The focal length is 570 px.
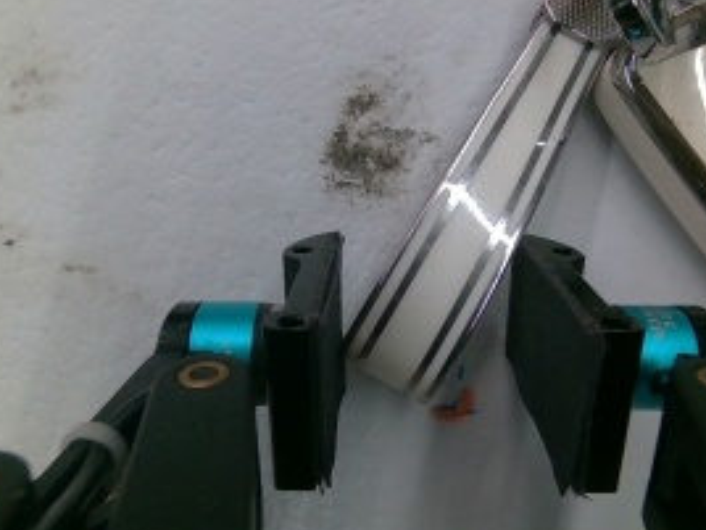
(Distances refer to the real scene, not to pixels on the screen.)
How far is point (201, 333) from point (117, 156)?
0.203ft

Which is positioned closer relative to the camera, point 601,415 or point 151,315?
point 601,415

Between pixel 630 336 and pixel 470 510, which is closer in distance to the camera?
pixel 630 336

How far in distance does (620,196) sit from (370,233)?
52 millimetres

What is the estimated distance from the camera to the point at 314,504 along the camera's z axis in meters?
0.11

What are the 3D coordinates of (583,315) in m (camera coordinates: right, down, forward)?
(0.029, 0.006, 0.072)

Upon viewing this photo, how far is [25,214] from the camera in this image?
0.12m

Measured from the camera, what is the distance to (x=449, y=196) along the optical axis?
0.10m

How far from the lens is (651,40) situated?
100 mm

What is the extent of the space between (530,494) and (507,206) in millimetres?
56

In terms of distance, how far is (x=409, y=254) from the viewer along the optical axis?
0.10 m

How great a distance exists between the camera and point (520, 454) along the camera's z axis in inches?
4.34

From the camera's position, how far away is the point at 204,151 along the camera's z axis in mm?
120

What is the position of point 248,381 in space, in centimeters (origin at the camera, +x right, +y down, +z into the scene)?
(-1.2, 1.3, 6.7)

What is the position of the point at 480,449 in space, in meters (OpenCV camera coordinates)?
(0.025, 0.036, 0.111)

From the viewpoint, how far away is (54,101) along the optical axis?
4.85 inches

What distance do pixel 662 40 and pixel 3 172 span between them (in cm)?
13.3

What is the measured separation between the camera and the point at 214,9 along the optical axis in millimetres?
123

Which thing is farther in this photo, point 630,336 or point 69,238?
point 69,238
